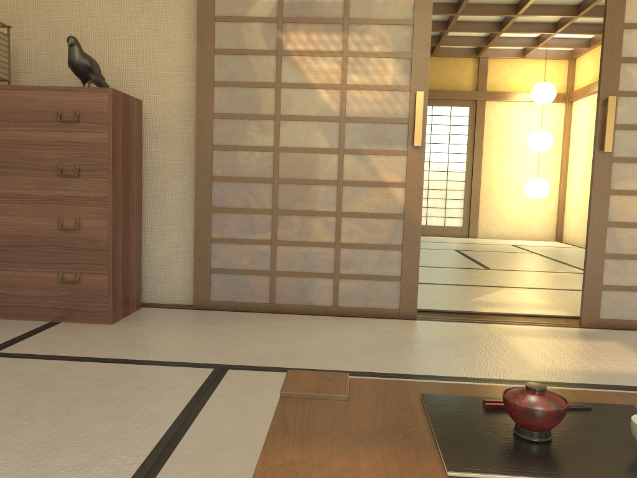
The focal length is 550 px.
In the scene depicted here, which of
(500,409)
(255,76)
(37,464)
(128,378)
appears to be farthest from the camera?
(255,76)

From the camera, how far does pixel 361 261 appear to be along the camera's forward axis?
321 centimetres

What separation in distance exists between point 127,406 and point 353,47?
7.32 ft

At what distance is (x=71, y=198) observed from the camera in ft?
9.11

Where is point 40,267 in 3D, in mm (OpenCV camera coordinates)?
(-1423, 148, 2820)

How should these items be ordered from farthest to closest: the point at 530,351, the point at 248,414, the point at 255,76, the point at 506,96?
the point at 506,96 > the point at 255,76 > the point at 530,351 > the point at 248,414

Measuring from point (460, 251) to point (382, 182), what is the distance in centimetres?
402

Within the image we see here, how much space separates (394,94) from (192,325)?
168 cm

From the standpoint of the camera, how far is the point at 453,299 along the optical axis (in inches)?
150

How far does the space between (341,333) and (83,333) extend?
1251 mm

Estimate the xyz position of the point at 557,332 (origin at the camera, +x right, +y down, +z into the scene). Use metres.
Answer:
(1.30, 0.51, 3.00)

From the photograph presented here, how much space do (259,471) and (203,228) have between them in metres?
2.57

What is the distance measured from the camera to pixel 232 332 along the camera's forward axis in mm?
2756

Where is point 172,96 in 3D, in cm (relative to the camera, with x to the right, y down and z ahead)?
(-87, -85, 329)

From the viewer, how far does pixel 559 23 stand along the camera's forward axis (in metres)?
7.23

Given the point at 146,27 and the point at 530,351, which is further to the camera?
the point at 146,27

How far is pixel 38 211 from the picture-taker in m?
2.79

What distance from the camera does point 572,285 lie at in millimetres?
4556

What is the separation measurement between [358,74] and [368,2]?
40 centimetres

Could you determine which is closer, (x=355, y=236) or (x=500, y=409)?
(x=500, y=409)

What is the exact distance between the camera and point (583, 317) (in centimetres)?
315

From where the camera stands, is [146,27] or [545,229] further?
[545,229]

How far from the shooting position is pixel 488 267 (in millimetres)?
5480
